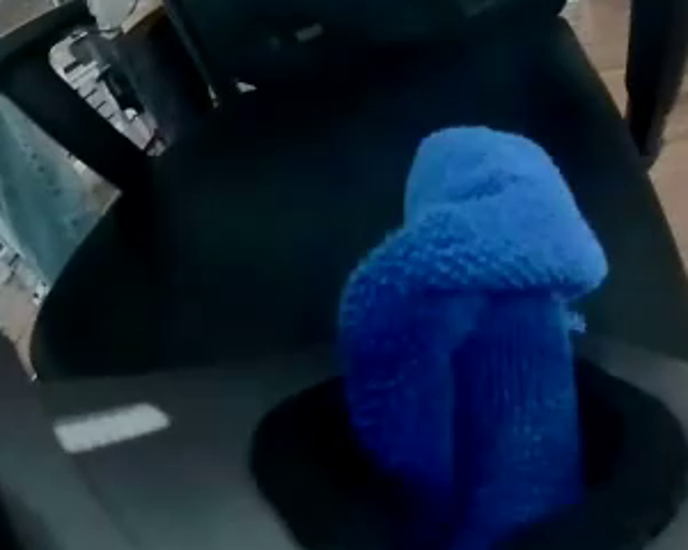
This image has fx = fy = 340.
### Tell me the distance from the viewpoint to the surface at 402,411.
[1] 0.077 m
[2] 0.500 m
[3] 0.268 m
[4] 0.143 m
1

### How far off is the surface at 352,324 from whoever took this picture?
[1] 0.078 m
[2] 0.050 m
1

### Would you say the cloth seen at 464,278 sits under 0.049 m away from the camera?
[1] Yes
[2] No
2

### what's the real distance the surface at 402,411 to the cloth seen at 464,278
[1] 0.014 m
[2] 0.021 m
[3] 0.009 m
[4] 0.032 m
4

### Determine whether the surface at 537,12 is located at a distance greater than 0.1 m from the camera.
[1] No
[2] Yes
2

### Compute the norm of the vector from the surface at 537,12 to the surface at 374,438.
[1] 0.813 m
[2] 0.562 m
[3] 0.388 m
3

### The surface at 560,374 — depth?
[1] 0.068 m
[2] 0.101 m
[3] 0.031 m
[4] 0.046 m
1

